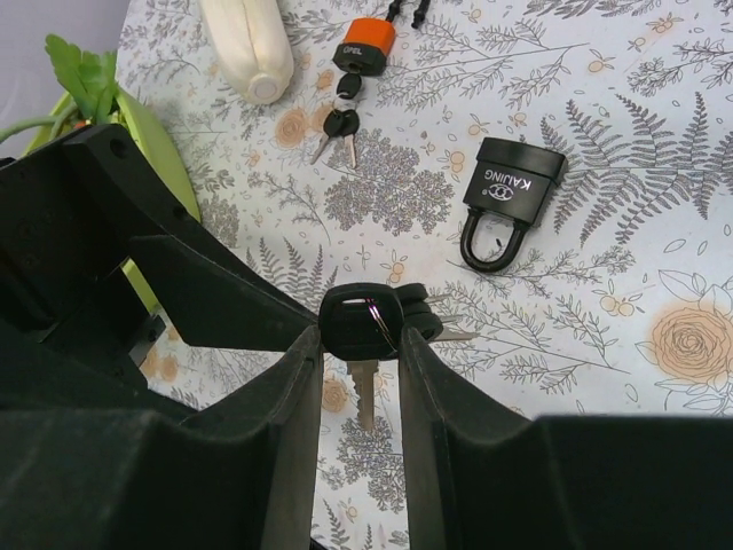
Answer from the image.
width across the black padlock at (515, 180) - 5.1 centimeters
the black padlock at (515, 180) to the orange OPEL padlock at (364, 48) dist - 18.2 centimeters
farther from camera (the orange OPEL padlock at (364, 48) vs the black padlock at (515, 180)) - the orange OPEL padlock
